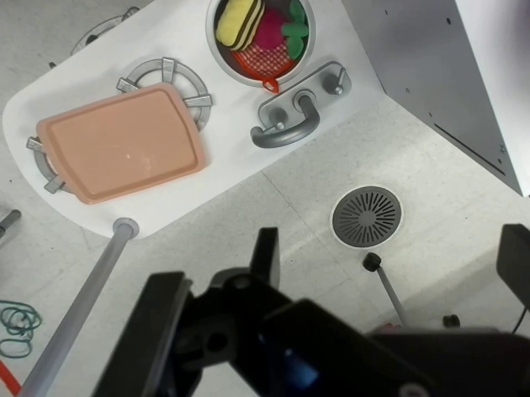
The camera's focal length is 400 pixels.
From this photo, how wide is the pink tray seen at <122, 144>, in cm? 14.9 centimeters
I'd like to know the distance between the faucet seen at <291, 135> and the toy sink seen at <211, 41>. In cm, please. 21.5 centimeters
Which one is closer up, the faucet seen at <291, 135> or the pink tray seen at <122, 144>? the faucet
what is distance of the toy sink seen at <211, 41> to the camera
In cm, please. 60.3 centimeters
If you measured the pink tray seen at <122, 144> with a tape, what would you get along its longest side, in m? 0.232 meters
